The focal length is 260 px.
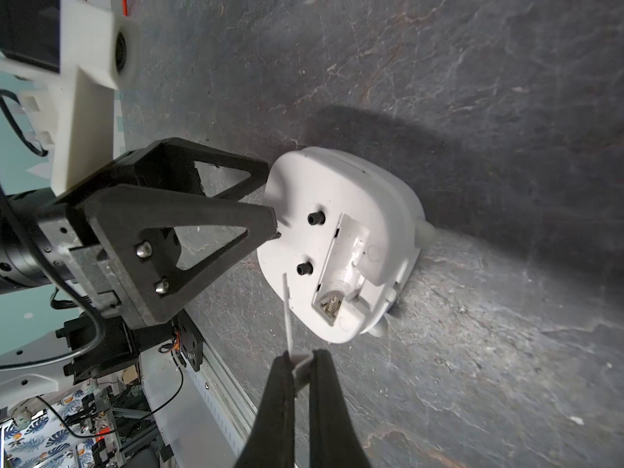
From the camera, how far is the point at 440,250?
0.137m

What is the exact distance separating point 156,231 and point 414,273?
0.140 metres

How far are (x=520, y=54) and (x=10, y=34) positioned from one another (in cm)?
21.5

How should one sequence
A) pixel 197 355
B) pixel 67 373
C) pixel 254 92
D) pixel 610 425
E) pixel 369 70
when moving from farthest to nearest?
pixel 197 355 → pixel 67 373 → pixel 254 92 → pixel 369 70 → pixel 610 425

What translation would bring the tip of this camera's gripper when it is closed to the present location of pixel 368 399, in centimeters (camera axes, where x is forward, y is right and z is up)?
(9.1, 4.3, -5.9)

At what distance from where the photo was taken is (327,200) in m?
0.132

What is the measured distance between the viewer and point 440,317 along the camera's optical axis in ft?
0.469

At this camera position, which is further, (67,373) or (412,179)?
(67,373)

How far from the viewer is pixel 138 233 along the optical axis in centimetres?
11.7

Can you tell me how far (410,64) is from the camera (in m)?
0.130

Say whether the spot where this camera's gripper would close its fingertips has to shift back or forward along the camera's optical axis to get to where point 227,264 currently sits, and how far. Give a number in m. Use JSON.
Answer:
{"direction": "forward", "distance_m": 0.047}

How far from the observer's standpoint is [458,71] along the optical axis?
0.384 ft

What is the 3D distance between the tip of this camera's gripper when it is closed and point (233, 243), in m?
0.075

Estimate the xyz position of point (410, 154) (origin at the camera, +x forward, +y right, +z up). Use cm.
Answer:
(13.8, 5.1, 3.9)

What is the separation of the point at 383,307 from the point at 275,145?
13.9 centimetres

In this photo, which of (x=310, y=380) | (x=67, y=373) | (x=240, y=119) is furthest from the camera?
(x=67, y=373)

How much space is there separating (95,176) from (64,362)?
0.328m

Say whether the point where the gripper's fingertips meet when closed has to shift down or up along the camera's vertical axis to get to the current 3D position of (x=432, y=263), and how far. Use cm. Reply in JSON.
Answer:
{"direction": "up", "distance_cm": 3.4}

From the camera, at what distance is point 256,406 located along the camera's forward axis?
0.310m

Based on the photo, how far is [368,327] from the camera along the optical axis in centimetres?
14.3

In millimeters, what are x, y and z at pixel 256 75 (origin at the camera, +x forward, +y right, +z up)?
(207, -46, 120)

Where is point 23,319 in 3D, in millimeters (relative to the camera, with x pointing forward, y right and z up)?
(557, -643, -177)

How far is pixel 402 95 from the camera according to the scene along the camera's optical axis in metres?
0.135

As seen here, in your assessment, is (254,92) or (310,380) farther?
(254,92)

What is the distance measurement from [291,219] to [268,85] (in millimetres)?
113
